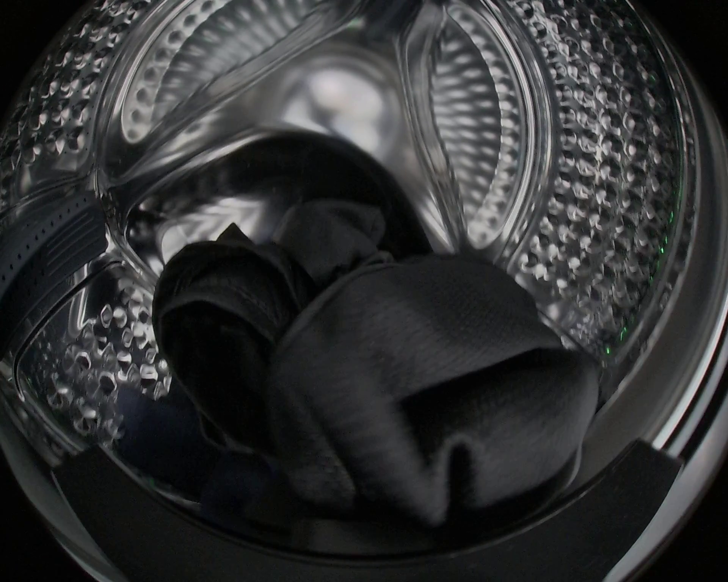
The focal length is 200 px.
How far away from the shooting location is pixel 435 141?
13.1 centimetres

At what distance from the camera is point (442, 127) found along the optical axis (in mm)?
125

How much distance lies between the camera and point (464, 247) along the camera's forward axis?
20.1 cm

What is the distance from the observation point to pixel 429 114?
11.4cm

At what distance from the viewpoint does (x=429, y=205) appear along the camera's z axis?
165 mm

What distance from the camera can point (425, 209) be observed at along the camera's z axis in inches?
6.54
